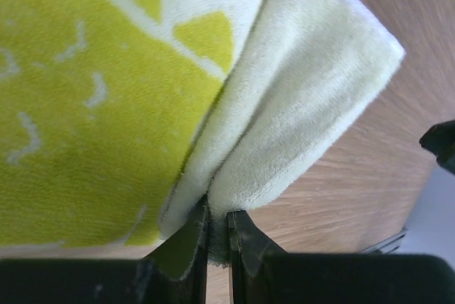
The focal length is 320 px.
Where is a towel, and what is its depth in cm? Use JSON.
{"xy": [319, 59], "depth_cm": 12.9}
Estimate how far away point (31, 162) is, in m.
0.089
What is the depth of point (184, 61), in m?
0.117
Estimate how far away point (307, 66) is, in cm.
13.0
